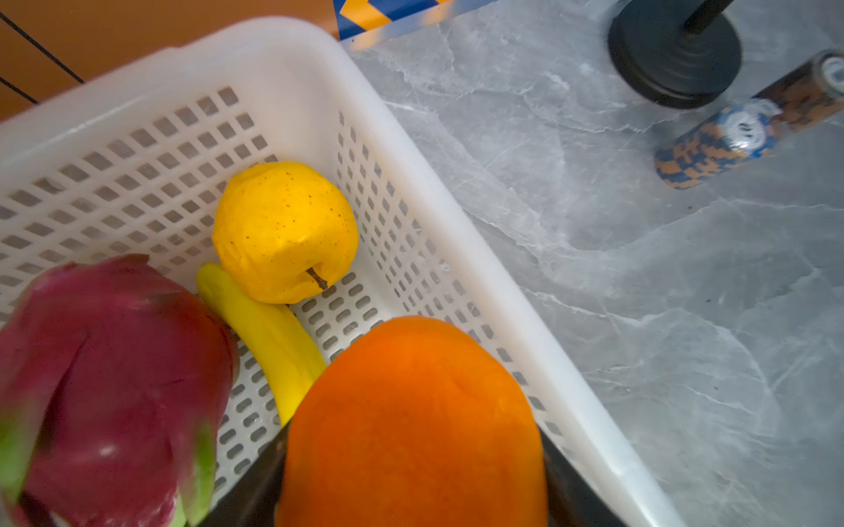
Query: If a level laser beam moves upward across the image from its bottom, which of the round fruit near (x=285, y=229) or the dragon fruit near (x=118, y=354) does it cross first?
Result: the dragon fruit
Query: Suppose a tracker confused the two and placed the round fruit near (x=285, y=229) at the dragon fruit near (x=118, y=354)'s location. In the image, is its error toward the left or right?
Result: left
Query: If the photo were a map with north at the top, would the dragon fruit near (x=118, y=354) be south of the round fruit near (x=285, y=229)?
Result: yes
